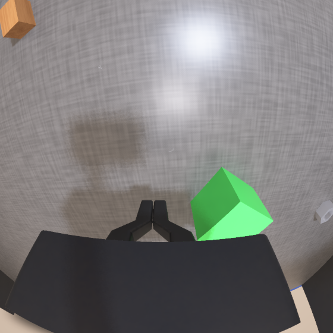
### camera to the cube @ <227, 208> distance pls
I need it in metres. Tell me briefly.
I'd estimate 0.136 m.

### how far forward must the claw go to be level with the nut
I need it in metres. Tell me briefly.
Estimated 0.047 m.

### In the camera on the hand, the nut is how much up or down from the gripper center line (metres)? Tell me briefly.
Move 0.087 m down.

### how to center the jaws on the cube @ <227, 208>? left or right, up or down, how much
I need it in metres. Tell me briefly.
Shift it 0.062 m to the right and 0.012 m down.

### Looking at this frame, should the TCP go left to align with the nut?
no

